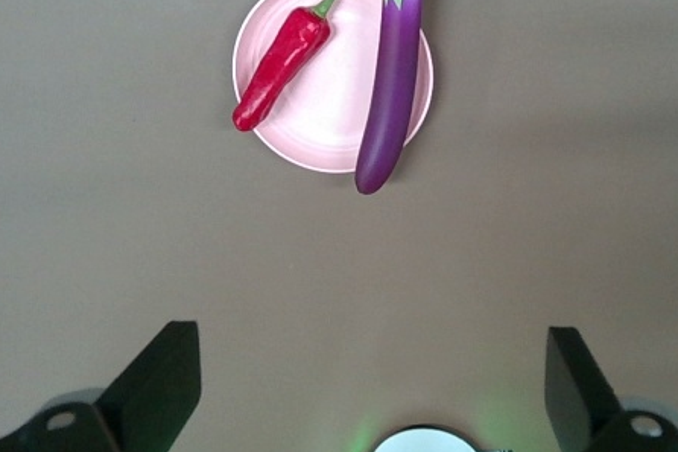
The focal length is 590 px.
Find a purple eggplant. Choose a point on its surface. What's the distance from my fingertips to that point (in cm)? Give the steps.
Where the fingertips would meet: pixel (373, 361), depth ≈ 16.4 cm
Purple eggplant: pixel (394, 87), depth ≈ 53.0 cm
Ahead = object depth - fingertip depth = 53.0 - 16.4 = 36.6 cm
Right of the fingertips ≈ -0.4 cm
Down from the fingertips ≈ -10.8 cm
Distance = √(ahead² + right² + down²) = √(36.6² + (-0.4)² + (-10.8)²) = 38.2 cm
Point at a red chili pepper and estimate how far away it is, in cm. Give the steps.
Location: (306, 29)
Edges: (275, 38), (305, 62)
Size in pixels = √((305 - 275)² + (62 - 38)²) = 38 px
Real size ≈ 3.6 cm
Depth = focal length × real size / size in pixels = 590 × 3.6 / 38 = 55.9 cm
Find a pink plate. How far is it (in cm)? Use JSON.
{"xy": [312, 128], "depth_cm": 61.3}
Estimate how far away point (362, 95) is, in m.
0.60
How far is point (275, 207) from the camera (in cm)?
64.7
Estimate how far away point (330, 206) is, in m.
0.64
